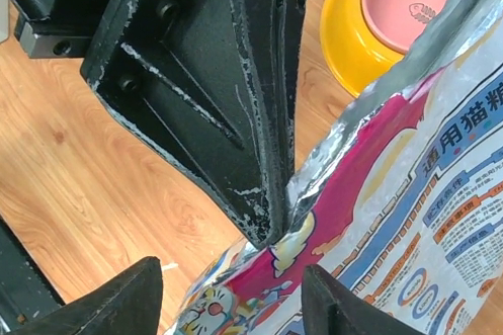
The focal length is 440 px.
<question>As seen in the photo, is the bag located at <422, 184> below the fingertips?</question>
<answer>No.</answer>
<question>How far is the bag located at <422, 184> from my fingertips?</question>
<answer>9.5 centimetres.</answer>
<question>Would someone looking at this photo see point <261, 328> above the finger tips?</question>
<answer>No.</answer>
